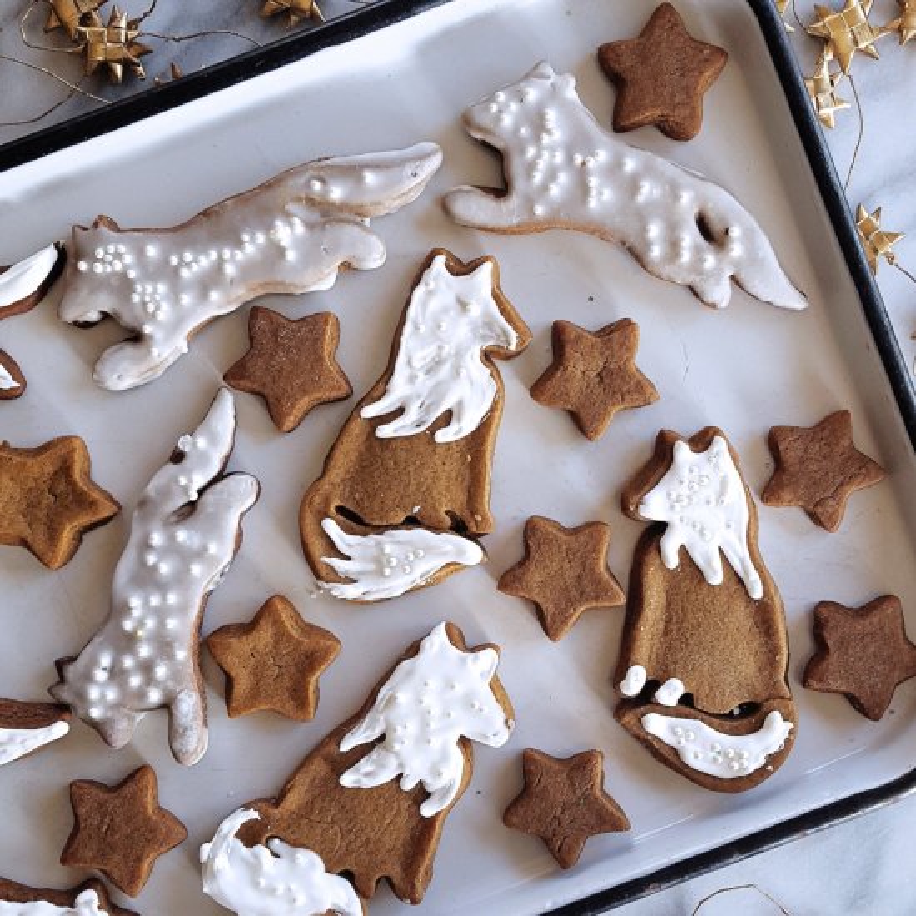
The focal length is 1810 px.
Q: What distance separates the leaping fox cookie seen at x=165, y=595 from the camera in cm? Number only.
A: 50.0
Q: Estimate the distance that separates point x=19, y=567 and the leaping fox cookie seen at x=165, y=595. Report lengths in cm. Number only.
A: 4.3
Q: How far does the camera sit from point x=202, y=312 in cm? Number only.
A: 50.2
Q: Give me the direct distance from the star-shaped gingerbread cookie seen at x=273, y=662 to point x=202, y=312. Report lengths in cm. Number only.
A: 9.9
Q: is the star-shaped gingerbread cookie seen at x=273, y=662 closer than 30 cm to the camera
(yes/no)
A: No.
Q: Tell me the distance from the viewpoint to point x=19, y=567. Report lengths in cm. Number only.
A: 50.6
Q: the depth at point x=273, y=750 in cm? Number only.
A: 51.3
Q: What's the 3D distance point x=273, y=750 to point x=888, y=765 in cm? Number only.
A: 17.9
